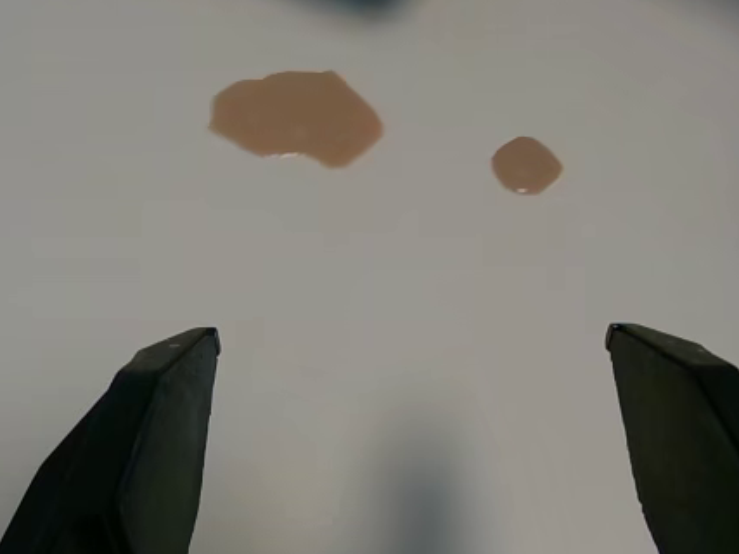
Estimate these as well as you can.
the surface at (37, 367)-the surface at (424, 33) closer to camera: surface at (37, 367)
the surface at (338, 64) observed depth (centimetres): 28
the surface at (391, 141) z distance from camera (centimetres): 26
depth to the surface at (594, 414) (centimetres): 20
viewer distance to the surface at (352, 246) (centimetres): 22
